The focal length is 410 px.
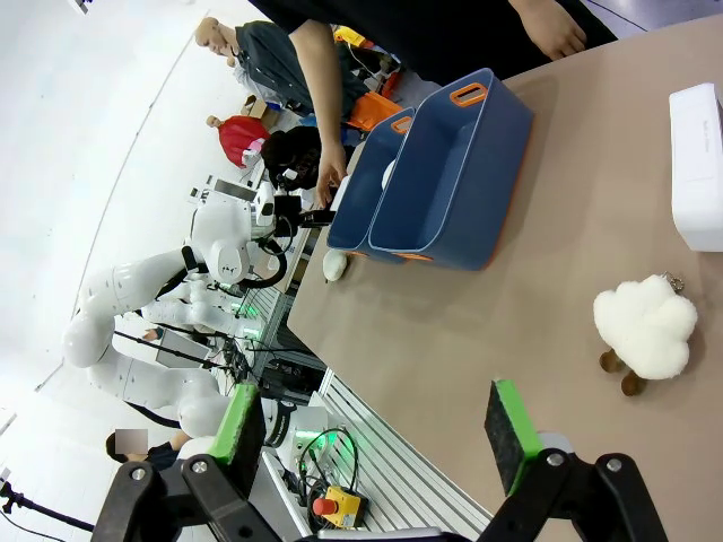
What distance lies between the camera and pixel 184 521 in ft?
0.299

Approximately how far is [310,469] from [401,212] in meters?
0.735

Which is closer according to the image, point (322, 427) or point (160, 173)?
point (322, 427)

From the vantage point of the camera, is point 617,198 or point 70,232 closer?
point 617,198

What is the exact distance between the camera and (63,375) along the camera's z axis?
4.001 m

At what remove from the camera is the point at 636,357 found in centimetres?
27.0

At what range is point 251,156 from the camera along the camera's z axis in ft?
14.497

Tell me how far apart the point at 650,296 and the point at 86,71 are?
511.1cm

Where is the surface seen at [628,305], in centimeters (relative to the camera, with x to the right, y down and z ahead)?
(21.9, 2.2, 28.7)

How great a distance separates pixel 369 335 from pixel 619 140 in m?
0.516

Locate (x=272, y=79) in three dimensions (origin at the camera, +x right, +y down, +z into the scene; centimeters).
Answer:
(-45.2, -100.8, 186.7)

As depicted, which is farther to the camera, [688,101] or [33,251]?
[33,251]

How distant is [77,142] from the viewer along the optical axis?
3516mm

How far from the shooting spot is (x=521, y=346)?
422mm

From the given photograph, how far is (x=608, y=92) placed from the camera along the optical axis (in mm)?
405

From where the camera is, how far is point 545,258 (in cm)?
43.3

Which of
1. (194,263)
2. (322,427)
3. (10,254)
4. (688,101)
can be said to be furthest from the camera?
(10,254)

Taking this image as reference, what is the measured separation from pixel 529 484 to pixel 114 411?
16.974 ft

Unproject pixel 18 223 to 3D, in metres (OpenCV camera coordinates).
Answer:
(-3.771, -0.615, 3.317)

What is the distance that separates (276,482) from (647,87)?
124.4cm

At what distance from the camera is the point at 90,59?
338.4 cm

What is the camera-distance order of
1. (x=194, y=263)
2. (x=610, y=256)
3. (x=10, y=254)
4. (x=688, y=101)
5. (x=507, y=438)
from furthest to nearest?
(x=10, y=254)
(x=194, y=263)
(x=610, y=256)
(x=688, y=101)
(x=507, y=438)

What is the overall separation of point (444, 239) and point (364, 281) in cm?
36.7
